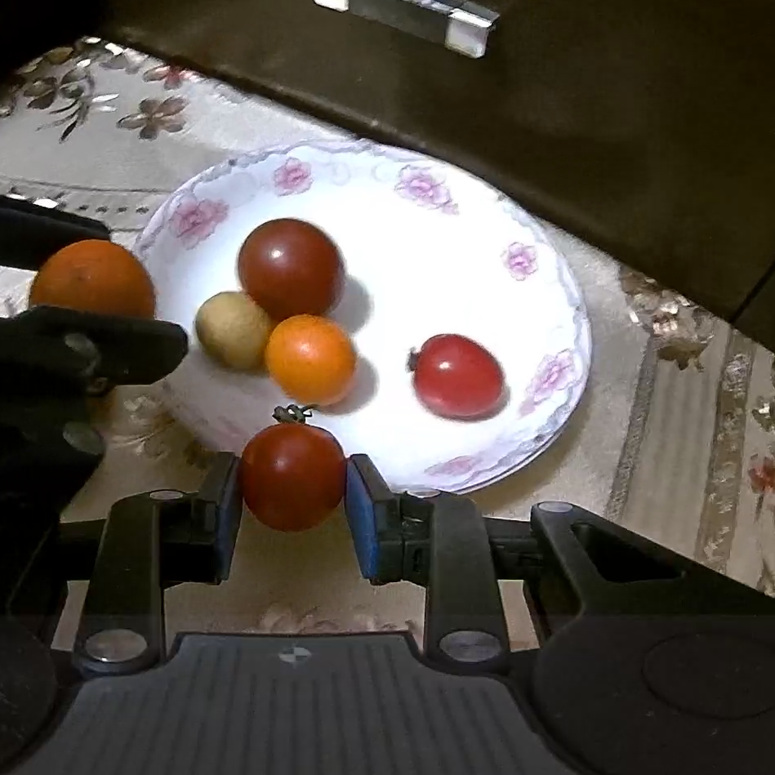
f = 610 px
1. Which has the lower depth value, the plate or the dark red tomato?
[A] the plate
[B] the dark red tomato
B
2. what is distance of the brown round fruit to the camera
[A] 21.3 cm
[B] 11.8 cm
A
3. Next, the distance between the brown round fruit at (232, 328) and the dark red tomato at (291, 269). Give it in centimeters.
3.0 cm.
4. Can I get the width of the brown round fruit?
[A] 2.8 cm
[B] 5.0 cm
A
5. Tell me the width of the dark red tomato in the real world.
[A] 8.1 cm
[B] 3.9 cm
B
